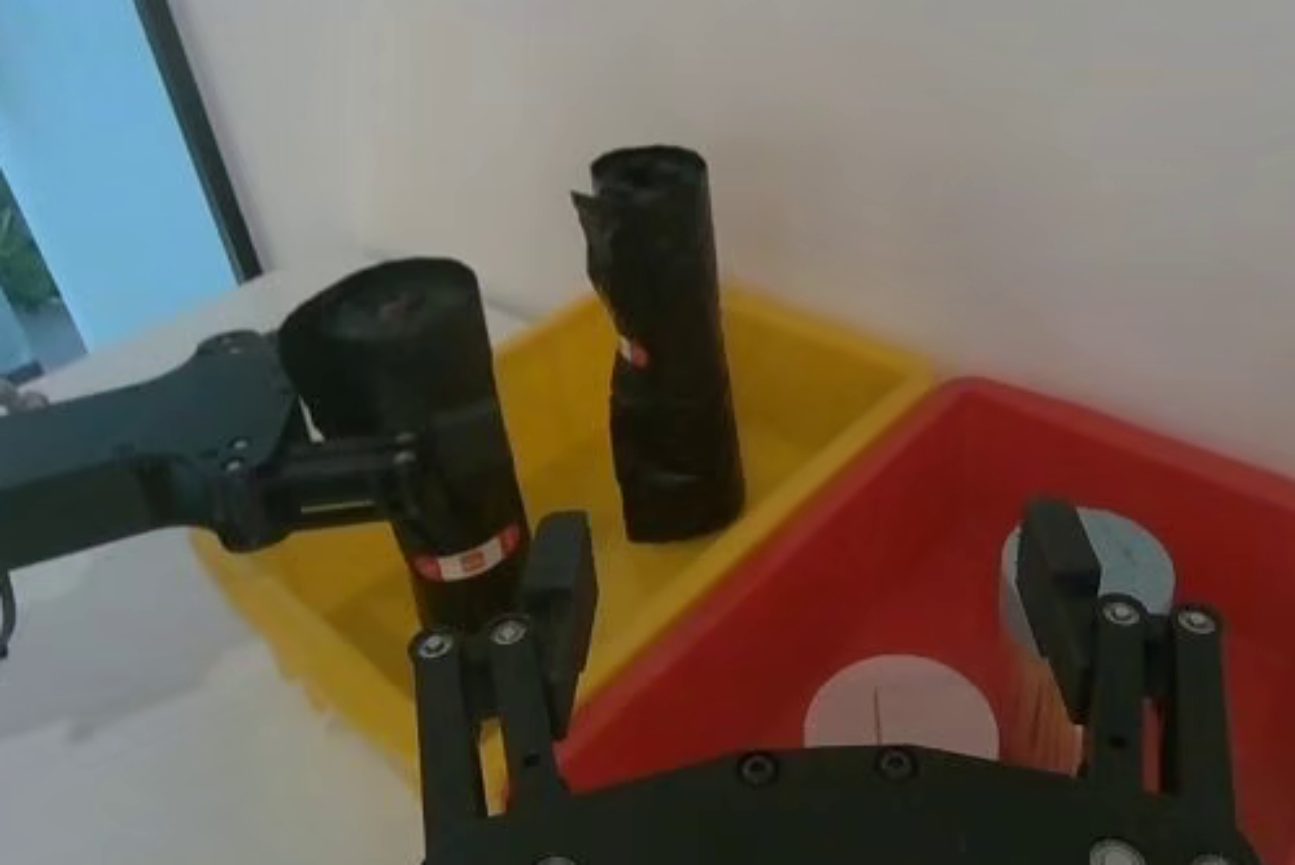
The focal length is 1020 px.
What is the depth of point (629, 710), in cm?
28.8
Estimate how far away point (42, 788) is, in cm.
35.5
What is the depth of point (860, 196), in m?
0.43
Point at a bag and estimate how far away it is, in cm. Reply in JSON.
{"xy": [424, 429], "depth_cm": 29.4}
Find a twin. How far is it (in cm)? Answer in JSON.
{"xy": [657, 351], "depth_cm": 38.4}
